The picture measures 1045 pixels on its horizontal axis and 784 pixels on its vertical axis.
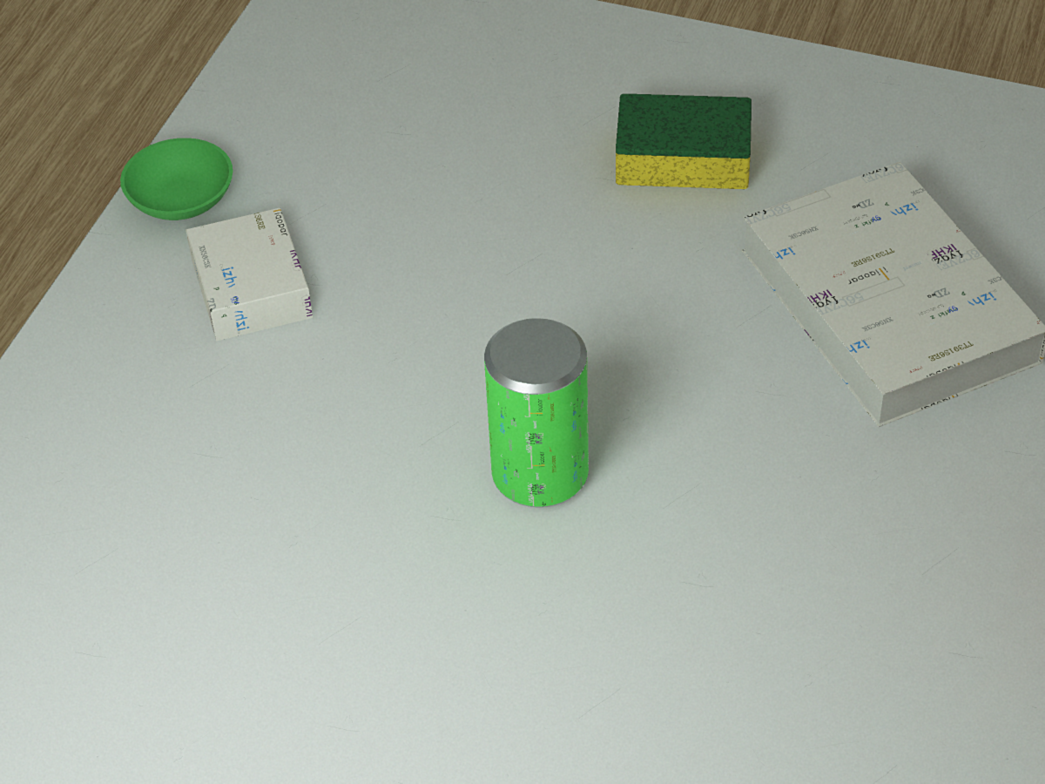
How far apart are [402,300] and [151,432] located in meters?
0.21

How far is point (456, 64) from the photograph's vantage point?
1779 millimetres

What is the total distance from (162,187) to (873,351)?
56.6 centimetres

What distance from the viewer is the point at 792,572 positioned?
142.2 centimetres

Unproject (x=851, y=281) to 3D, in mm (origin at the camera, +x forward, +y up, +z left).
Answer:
(1550, 78, -234)

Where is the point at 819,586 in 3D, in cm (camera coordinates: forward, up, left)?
(141.3, -12.6, -19.2)

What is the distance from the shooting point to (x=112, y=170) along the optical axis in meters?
2.66

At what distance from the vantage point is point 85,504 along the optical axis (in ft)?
4.85

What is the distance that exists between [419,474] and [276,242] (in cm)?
22.8

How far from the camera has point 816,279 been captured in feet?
5.09

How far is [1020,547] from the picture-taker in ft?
4.69

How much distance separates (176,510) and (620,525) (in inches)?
11.82

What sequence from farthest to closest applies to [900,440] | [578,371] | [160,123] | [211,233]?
[160,123] → [211,233] → [900,440] → [578,371]

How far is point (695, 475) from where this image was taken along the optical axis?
148.0 centimetres

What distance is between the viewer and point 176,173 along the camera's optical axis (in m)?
1.69

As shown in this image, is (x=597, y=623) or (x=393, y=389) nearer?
(x=597, y=623)
